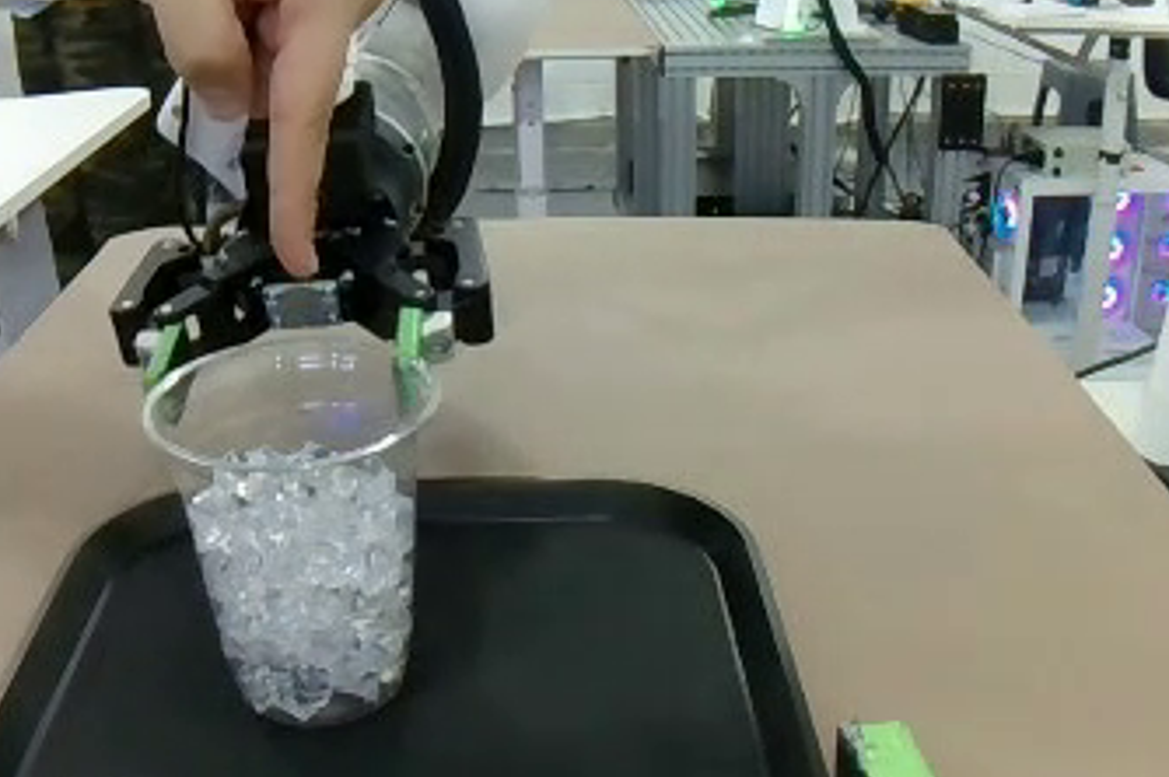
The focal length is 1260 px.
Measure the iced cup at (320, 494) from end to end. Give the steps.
Real span ≈ 12.7 cm
Edges: (265, 336), (391, 696)
Span in pixels = √((391 − 265)² + (696 − 336)²) = 381 px
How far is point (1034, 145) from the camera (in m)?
2.53
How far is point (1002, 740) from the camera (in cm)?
39.0
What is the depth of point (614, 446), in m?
0.58
